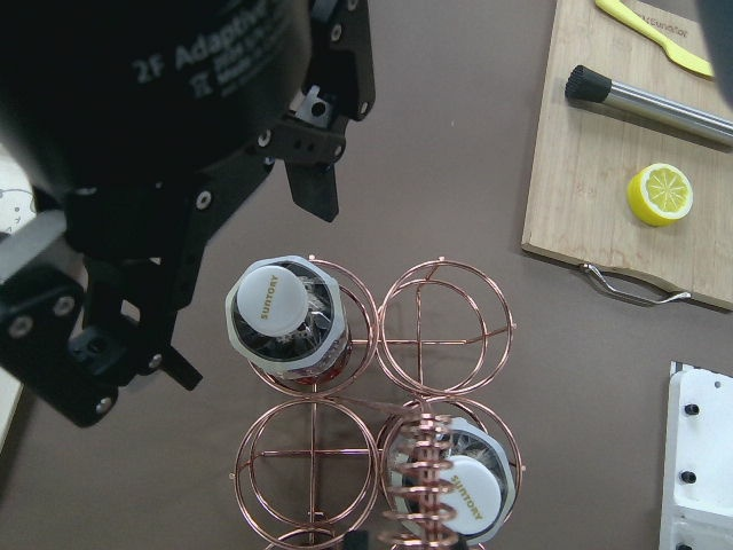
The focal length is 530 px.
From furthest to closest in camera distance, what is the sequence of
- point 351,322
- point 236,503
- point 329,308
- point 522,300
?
point 522,300
point 351,322
point 236,503
point 329,308

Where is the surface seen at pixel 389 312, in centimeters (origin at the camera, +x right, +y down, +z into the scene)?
(2.0, 3.0, 47.2)

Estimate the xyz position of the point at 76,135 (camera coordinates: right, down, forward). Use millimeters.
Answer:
(-58, -28, 105)

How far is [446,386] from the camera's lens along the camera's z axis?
46.5 centimetres

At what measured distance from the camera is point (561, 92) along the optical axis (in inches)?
21.83

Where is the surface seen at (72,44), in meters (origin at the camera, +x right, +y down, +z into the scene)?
(-0.053, -0.042, 0.095)

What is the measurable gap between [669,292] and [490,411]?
0.229 meters

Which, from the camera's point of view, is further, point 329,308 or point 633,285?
point 633,285

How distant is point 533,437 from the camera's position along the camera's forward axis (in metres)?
0.467

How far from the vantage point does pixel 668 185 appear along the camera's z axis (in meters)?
0.523

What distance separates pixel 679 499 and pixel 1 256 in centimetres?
53.2

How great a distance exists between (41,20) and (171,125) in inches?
1.08

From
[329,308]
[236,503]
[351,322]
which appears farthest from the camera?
[351,322]

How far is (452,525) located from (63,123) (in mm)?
270

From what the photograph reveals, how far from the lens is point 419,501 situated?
11.46 inches

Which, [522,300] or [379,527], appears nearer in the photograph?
[379,527]

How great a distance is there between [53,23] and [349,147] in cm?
42.4

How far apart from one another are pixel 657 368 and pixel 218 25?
0.524 metres

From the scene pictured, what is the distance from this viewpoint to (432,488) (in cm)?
28.9

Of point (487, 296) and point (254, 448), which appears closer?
point (254, 448)

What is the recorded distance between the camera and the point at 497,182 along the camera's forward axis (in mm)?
526

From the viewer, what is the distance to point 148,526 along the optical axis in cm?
39.7

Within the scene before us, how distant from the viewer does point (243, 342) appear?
0.860 ft
